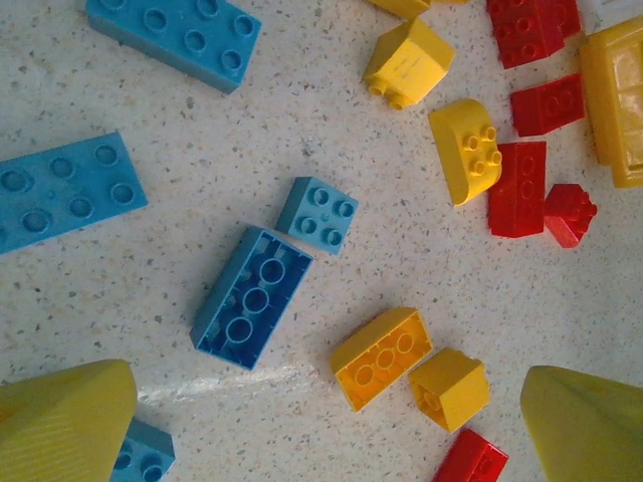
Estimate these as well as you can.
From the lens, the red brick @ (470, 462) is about 11.0 inches away.
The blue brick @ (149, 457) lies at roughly 7.0 inches from the camera.
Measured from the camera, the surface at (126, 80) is 6.7 inches away.
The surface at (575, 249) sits 13.2 inches from the camera.
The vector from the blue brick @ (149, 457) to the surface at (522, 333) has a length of 11.1 inches.
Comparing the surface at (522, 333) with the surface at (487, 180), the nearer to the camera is the surface at (487, 180).
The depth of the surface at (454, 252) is 10.7 inches.
